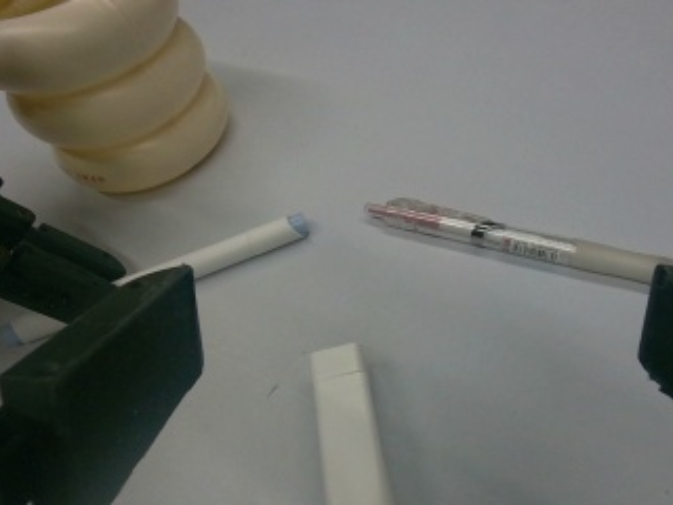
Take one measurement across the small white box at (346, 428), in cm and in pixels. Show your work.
Physical size ≈ 1.8 cm
Opposite edges: (318, 434), (374, 423)
Apparent size = sqrt((374 - 318)^2 + (434 - 423)^2) = 57 px
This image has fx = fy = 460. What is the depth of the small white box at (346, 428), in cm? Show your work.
Depth = focal length * physical size / apparent size = 460 * 1.8 / 57 = 14.5 cm
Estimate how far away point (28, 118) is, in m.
0.220
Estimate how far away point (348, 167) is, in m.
0.249
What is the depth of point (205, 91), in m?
0.255
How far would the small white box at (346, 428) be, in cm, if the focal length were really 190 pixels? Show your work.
Depth = focal length * physical size / apparent size = 190 * 1.8 / 57 = 6.0 cm
